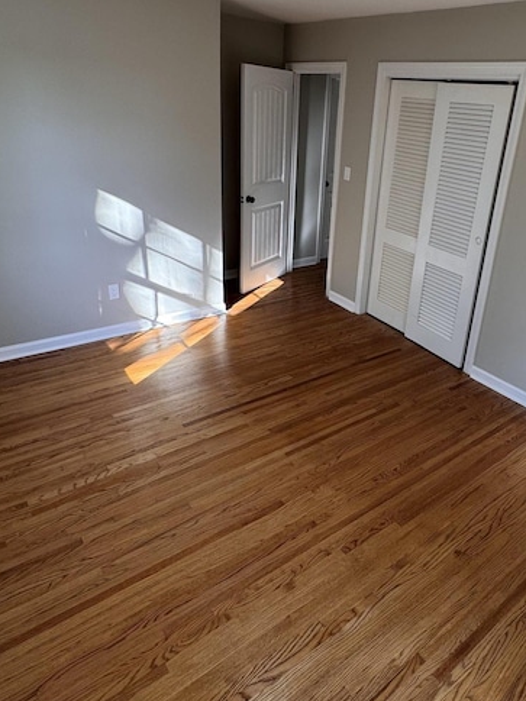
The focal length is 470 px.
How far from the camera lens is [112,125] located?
10.5 ft

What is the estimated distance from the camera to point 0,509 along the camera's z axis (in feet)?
7.84

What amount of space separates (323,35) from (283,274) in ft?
7.73

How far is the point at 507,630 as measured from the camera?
175 cm

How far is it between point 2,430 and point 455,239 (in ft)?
9.76

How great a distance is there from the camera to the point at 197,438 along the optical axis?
9.05 feet

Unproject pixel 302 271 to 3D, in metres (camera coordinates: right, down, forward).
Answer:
(0.49, -0.94, 5.32)

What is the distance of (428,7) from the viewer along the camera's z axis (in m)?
2.74

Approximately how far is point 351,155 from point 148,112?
63.8 inches

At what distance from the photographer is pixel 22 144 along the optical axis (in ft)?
9.90

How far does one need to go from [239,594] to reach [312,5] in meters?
3.61

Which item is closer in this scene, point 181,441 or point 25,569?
point 25,569

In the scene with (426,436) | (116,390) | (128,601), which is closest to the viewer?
(128,601)

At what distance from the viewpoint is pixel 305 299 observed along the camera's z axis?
4564 mm

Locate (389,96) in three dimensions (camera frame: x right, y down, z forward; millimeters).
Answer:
(981, -1981, 3308)

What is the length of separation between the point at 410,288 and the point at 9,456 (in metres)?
2.78

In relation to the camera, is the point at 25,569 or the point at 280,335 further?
the point at 280,335

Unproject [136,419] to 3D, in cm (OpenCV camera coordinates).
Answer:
(-67, 36, 293)

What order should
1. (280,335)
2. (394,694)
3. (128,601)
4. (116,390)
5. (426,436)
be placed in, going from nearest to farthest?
(394,694), (128,601), (426,436), (116,390), (280,335)

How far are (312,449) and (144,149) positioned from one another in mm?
2352

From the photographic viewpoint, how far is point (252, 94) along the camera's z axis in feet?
12.5

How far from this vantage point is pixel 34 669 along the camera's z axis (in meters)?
1.80

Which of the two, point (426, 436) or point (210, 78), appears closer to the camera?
point (426, 436)
